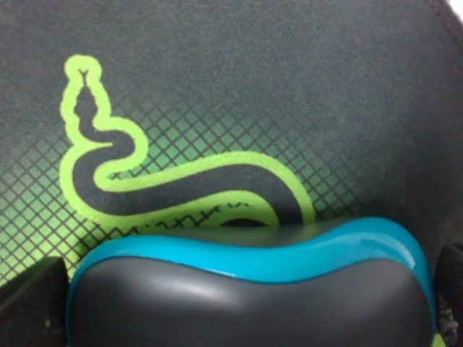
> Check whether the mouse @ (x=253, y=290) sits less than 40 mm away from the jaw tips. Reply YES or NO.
YES
